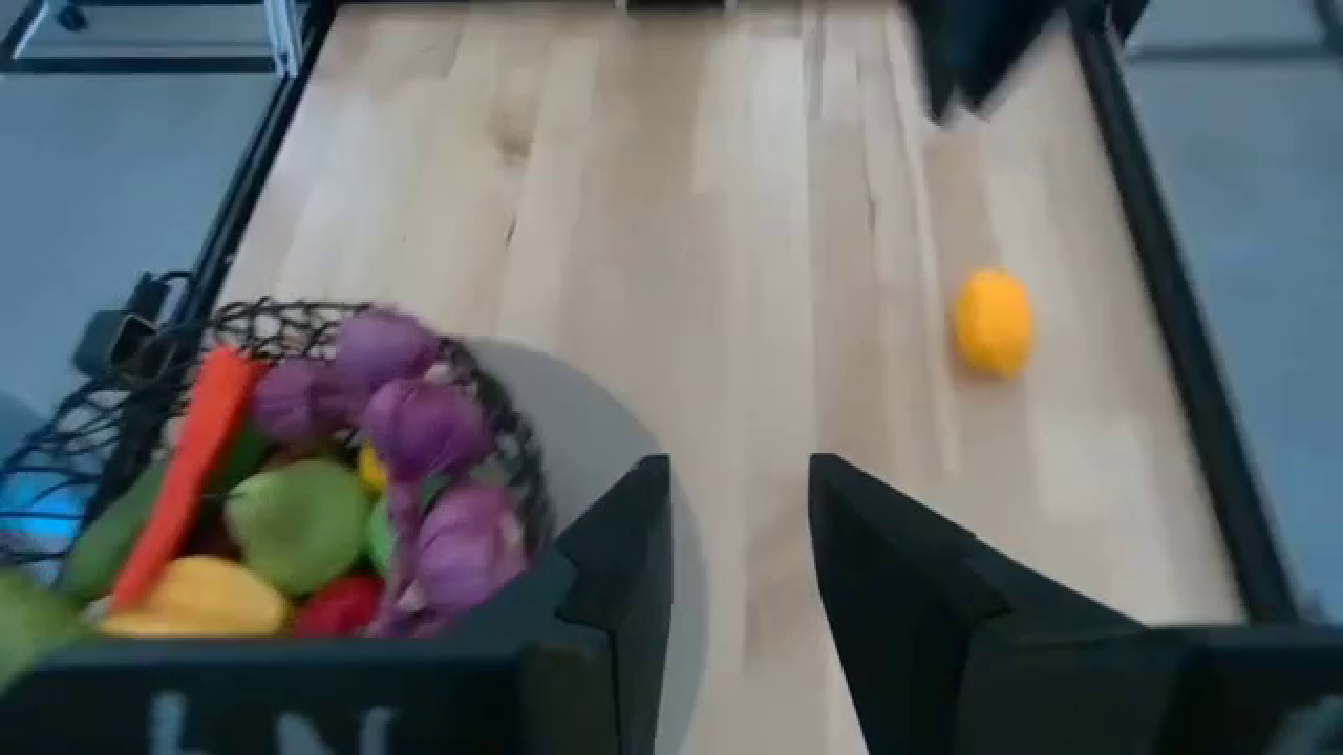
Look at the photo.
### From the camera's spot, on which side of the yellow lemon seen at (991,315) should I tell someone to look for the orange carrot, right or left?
left

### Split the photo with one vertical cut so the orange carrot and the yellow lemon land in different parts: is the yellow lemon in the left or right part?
right

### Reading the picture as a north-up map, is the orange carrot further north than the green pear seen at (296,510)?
yes

